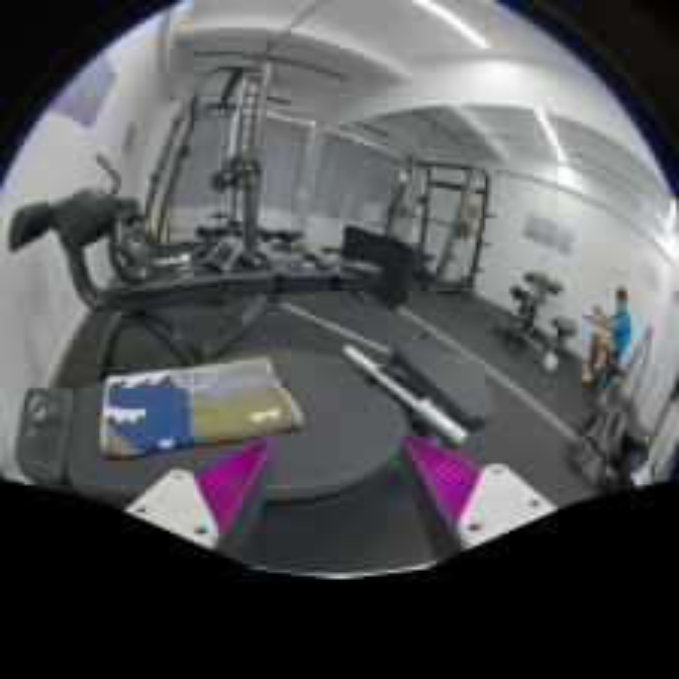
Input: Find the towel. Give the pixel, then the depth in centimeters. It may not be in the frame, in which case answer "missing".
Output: (201,404), 41 cm
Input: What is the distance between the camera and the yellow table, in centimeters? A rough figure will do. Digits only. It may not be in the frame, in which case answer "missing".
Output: missing
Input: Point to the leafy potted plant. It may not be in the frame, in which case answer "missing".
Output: missing
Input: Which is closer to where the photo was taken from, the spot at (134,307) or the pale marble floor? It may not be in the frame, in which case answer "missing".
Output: missing
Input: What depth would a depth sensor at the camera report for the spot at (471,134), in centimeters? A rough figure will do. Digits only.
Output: 322
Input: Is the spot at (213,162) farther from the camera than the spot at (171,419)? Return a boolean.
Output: True
